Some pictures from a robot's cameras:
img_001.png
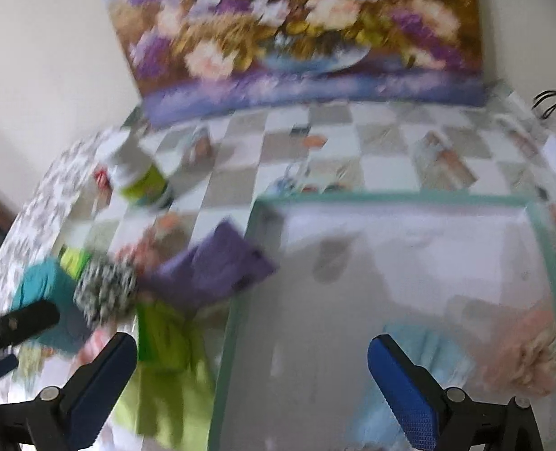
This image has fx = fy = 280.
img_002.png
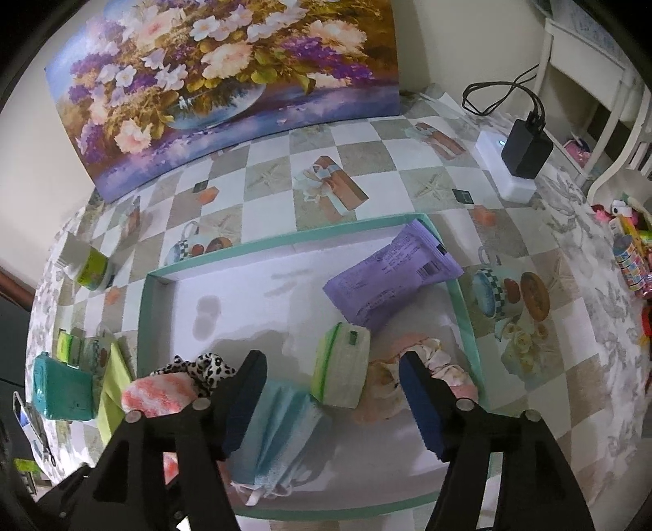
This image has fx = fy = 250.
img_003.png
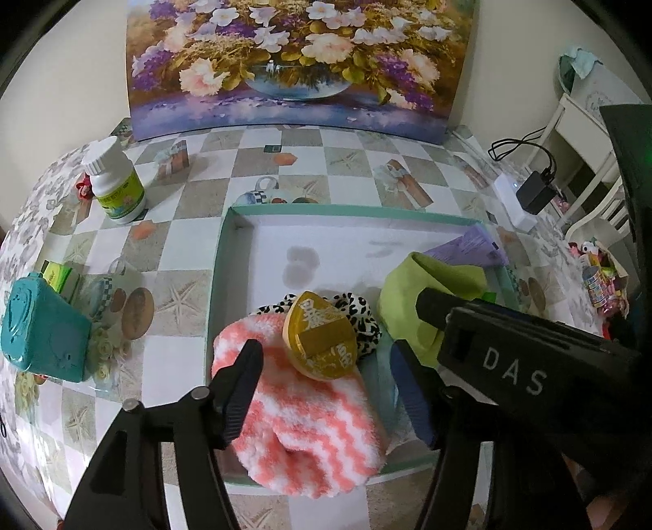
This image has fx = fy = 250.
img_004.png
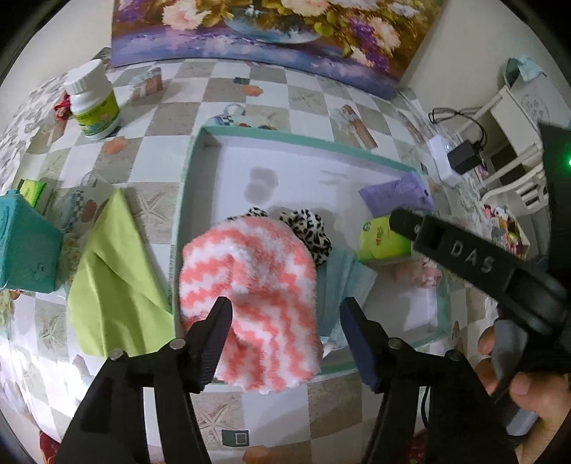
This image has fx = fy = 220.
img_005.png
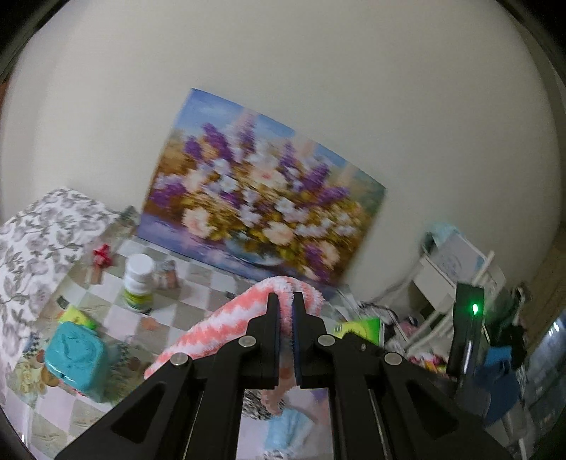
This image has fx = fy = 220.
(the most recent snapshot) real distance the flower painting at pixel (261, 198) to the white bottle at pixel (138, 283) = 13.3 inches
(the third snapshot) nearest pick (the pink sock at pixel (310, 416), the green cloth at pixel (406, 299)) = The pink sock
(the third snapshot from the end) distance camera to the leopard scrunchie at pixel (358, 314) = 6.7 inches
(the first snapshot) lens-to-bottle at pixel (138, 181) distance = 11.2 inches
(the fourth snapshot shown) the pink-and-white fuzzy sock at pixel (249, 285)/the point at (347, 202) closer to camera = The pink-and-white fuzzy sock at pixel (249, 285)
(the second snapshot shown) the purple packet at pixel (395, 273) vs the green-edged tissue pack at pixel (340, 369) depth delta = 2.3 inches
